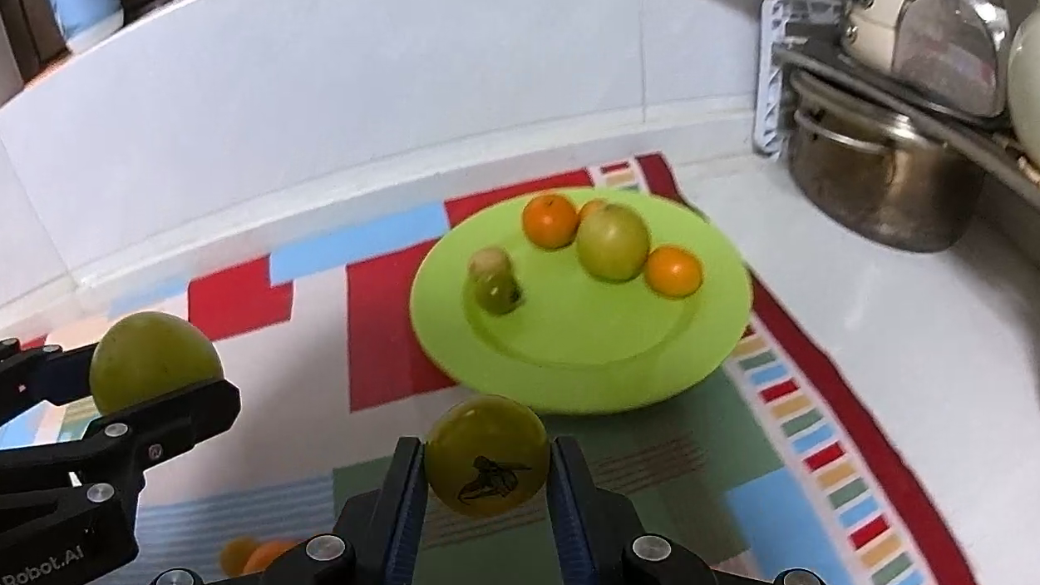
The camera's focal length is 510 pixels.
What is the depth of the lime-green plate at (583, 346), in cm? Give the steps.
Real size: about 21.6 cm
Edges: (410, 300), (751, 300)
Size in the image = 751 - 410 = 341 px
Distance = focal length * real size / size in the image = 510 * 21.6 / 341 = 32.3 cm
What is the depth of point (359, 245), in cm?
41.2
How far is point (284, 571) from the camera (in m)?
0.066
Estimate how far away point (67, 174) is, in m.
0.334
